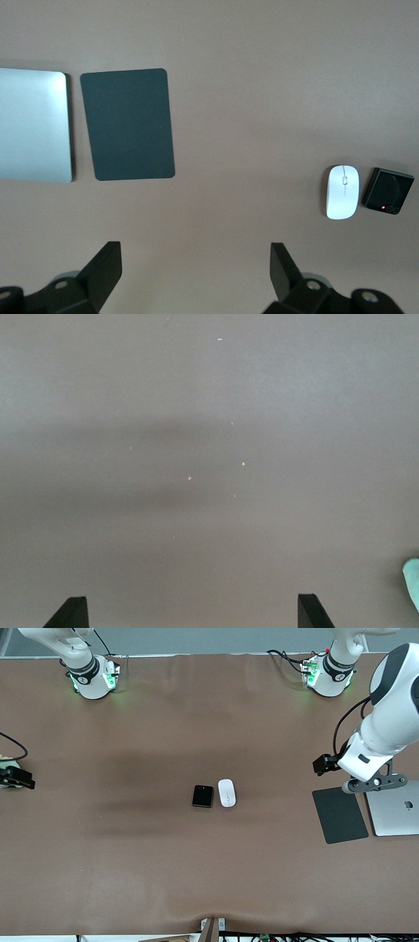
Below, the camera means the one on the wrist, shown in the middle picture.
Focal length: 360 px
> Report the depth value at pixel (x=191, y=481). Use centimetres. Just the number.
53.8
> Pixel (x=368, y=321) — depth (centimetres)? Just the number.
47.5
> Any idea how far pixel (x=189, y=321) is from pixel (x=360, y=332) (centimetres)? Just the number.
23.5
> Measure how far pixel (x=116, y=581) and pixel (x=196, y=572) are from each other. Use centimetres. Just the number.
13.2
